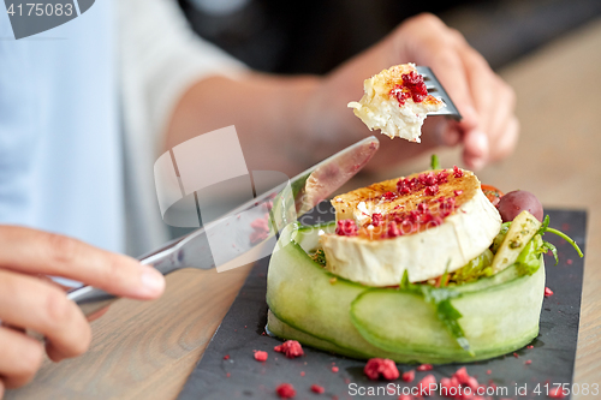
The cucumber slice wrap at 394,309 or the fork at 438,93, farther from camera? The fork.
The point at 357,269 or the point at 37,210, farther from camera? The point at 37,210.
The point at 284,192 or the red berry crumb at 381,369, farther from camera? The point at 284,192.
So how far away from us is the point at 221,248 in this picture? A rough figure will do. 27 cm.
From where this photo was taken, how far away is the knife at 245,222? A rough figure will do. 28 cm.
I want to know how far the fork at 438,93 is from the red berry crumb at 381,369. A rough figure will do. 12 cm.
